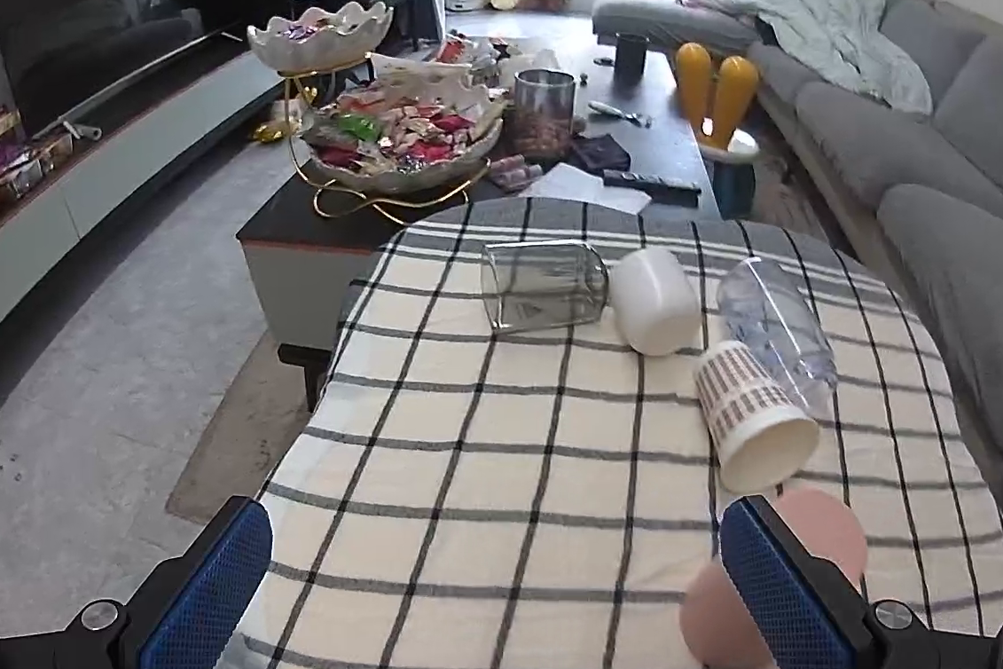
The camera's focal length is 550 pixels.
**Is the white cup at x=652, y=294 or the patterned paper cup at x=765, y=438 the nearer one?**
The patterned paper cup

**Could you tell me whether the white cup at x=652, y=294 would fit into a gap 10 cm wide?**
Yes

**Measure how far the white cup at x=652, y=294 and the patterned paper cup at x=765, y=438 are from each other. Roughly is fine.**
14 cm

